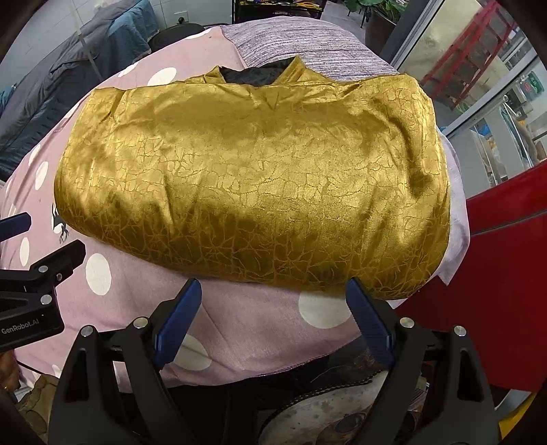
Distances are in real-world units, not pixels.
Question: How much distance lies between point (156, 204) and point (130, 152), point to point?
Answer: 0.072m

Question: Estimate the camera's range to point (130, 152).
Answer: 0.164m

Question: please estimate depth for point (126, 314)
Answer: 0.213m

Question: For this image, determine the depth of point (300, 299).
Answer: 0.195m

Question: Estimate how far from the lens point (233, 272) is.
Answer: 0.162m

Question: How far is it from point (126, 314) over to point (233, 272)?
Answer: 0.188m

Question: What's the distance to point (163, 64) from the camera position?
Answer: 0.296m

